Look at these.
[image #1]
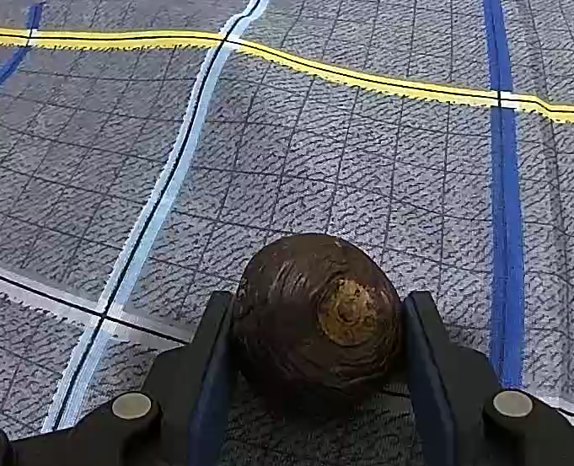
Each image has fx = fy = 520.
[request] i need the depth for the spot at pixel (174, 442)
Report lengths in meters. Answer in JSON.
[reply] {"estimate_m": 0.08}
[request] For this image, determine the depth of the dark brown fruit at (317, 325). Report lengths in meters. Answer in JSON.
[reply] {"estimate_m": 0.10}
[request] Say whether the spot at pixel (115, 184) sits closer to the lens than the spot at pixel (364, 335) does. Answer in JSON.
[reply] {"estimate": false}
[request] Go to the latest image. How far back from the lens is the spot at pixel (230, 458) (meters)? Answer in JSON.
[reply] {"estimate_m": 0.11}
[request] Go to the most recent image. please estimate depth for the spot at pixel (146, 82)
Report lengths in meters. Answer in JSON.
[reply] {"estimate_m": 0.18}
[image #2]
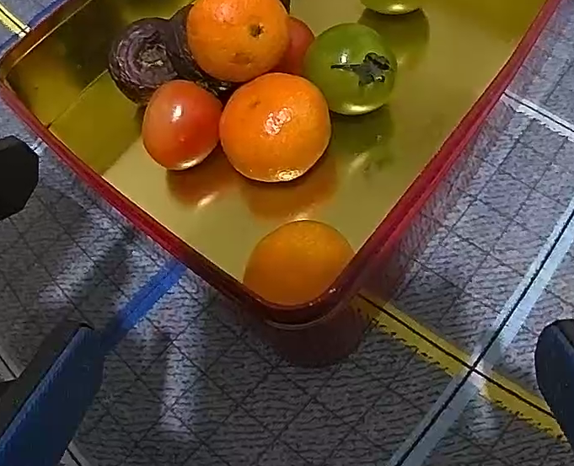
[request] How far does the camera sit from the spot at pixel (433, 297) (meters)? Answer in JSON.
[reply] {"estimate_m": 0.17}
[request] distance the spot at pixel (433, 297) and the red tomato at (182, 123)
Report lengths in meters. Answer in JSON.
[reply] {"estimate_m": 0.11}
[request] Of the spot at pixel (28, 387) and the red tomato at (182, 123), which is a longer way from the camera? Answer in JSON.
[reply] {"estimate": "red tomato at (182, 123)"}
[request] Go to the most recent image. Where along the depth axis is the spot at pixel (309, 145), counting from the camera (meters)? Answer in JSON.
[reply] {"estimate_m": 0.18}
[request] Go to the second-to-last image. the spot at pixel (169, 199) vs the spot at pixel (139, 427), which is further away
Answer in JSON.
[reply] {"estimate": "spot at pixel (169, 199)"}
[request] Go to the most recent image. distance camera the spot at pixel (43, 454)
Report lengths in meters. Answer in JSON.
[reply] {"estimate_m": 0.08}
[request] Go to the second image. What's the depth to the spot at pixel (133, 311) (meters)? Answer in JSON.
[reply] {"estimate_m": 0.18}
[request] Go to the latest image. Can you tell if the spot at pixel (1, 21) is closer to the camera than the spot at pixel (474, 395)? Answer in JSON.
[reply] {"estimate": false}
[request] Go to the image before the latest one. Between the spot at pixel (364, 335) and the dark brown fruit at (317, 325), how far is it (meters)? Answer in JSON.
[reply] {"estimate_m": 0.01}
